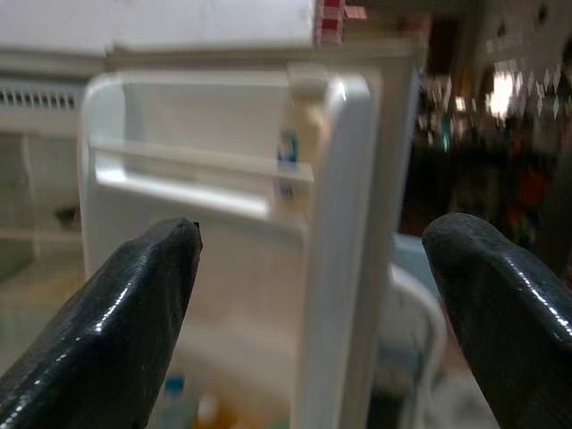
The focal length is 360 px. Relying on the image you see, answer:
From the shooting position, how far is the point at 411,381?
0.614 meters

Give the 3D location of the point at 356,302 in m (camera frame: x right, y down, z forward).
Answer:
(0.075, 0.099, 0.389)

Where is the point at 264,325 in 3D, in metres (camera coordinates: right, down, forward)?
(-0.026, 0.145, 0.456)

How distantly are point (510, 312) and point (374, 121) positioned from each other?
273mm

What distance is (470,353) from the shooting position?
0.274ft

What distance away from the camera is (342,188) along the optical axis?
1.025ft

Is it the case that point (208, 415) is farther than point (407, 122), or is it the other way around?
point (208, 415)

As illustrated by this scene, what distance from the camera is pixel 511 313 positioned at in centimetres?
6.8

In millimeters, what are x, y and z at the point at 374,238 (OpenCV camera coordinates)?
(90, 29, 373)

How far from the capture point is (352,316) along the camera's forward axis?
38.8 cm

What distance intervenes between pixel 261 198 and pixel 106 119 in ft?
0.810

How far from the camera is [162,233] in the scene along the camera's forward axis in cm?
8.4

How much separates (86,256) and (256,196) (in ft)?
0.910

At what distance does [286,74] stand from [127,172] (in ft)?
0.761

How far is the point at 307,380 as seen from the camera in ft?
1.212

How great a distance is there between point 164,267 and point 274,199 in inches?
10.87

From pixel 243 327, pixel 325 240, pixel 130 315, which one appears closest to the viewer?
pixel 130 315

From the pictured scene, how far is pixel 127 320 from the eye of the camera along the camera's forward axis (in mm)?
62

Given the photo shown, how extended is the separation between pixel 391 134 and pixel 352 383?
0.283 metres

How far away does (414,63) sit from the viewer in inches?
12.87

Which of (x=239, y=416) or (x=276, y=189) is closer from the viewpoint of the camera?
(x=276, y=189)

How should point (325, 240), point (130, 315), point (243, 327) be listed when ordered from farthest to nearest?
point (243, 327), point (325, 240), point (130, 315)
